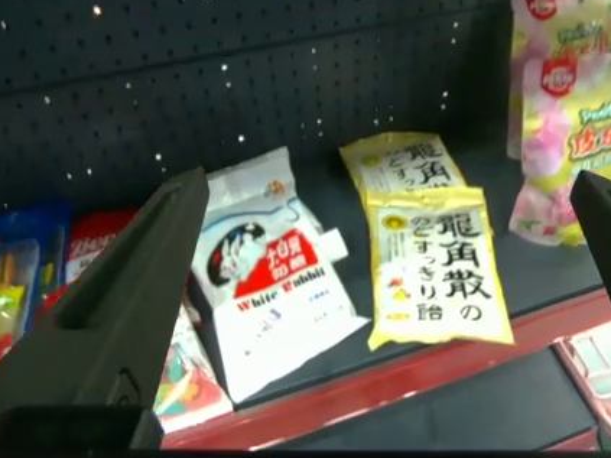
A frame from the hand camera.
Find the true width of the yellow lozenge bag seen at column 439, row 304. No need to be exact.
approximately 5 inches
